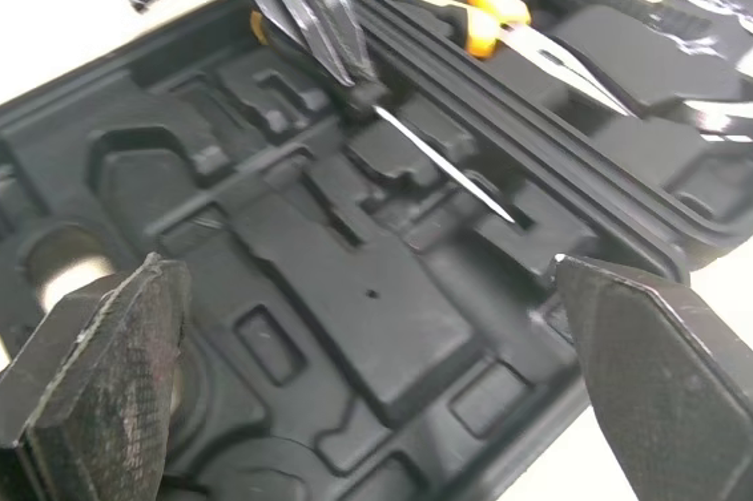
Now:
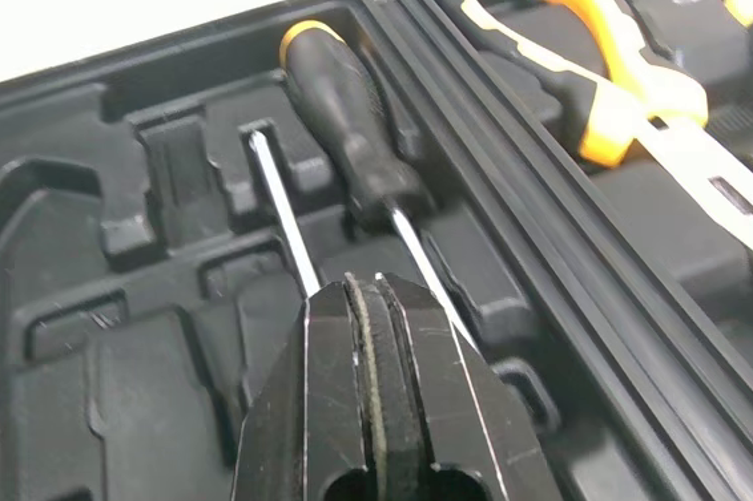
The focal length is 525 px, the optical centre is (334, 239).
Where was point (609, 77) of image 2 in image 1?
[472, 4]
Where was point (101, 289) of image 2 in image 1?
[198, 202]
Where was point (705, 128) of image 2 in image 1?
[531, 25]
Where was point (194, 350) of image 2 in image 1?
[295, 209]
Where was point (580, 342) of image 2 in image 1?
[503, 145]
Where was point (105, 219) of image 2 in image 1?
[191, 154]
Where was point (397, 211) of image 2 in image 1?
[377, 107]
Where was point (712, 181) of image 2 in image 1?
[539, 52]
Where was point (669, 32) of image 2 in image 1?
out of view
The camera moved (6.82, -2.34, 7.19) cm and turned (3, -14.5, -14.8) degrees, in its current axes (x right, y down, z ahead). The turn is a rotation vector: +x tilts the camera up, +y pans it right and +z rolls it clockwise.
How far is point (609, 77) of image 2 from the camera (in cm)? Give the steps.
Match in image 1: (472, 4)
Lens distortion: small
Corrected for the turn = (472, 4) rotated by (-3, 14.5, 14.8) degrees = (682, 75)
Shift in x = 682 − 609 = 73 px
Pixels from centre = 682 − 334 = 348 px
Depth = (focal length × move right − pixels from centre × move ahead) / shift = (525 × 6.82 − 348 × 7.19) / 73 = (3580.5 − 2502.12) / 73 = 1078.38 / 73 = 14.8 cm
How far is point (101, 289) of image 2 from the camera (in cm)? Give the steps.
Match in image 1: (198, 202)
Lens distortion: small
Corrected for the turn = (198, 202) rotated by (-3, 14.5, 14.8) degrees = (343, 214)
Shift in x = 343 − 101 = 242 px
Pixels from centre = 343 − 334 = 9 px
Depth = (focal length × move right − pixels from centre × move ahead) / shift = (525 × 6.82 − 9 × 7.19) / 242 = (3580.5 − 64.71) / 242 = 3515.79 / 242 = 14.5 cm
